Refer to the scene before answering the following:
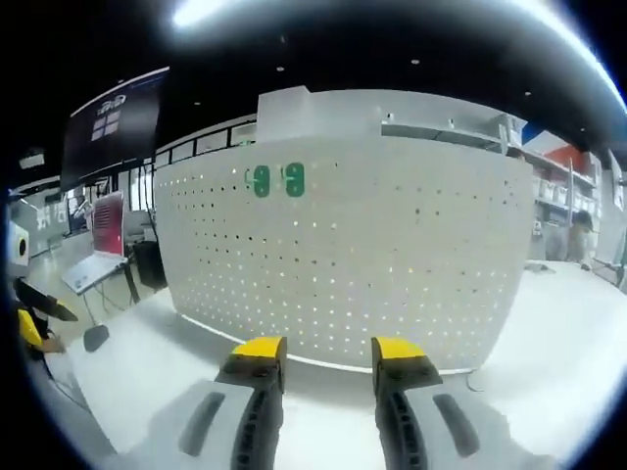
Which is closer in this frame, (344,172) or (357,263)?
(344,172)

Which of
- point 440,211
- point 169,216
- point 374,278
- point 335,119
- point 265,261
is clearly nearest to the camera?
point 440,211

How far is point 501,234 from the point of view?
209mm

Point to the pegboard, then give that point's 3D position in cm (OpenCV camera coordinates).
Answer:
(392, 245), at (8.2, 0.6, 25.1)

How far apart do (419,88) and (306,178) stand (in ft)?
9.801

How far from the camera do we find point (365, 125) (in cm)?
243.8

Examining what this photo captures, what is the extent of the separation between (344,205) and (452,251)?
0.152m

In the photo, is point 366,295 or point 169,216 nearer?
point 366,295

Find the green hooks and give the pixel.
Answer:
(261, 180)

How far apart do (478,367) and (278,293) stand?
40.3 centimetres

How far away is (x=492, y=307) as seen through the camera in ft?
0.763

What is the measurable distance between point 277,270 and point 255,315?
11.1 cm

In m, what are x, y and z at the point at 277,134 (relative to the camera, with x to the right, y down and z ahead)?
(-0.678, -1.470, 2.558)

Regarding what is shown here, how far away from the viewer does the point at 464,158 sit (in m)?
0.202

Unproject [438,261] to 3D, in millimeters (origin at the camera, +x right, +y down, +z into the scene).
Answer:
(145, 28, 241)

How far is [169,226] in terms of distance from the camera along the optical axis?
0.348m

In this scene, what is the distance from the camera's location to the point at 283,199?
0.270 m

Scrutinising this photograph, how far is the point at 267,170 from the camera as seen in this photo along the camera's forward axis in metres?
0.266

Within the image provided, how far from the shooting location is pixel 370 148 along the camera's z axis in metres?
0.229
